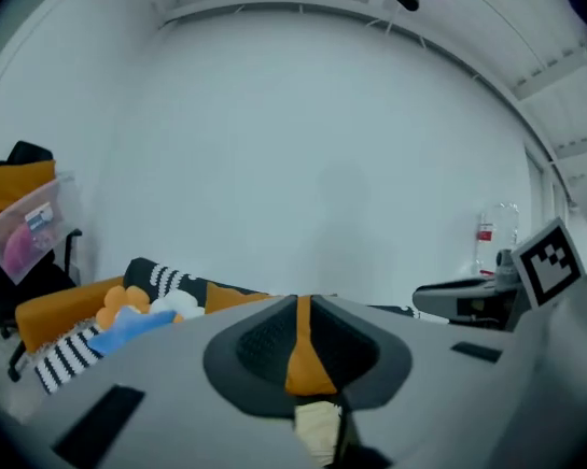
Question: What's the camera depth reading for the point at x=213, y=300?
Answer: 560 mm

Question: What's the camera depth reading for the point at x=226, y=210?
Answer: 713 mm

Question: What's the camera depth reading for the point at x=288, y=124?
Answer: 690 mm

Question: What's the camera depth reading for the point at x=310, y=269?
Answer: 721 mm

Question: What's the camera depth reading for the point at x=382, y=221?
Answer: 705 mm

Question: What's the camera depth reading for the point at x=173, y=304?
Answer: 586 mm

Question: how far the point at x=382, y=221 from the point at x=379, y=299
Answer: 387 mm

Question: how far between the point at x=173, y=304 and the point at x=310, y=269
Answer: 617 mm

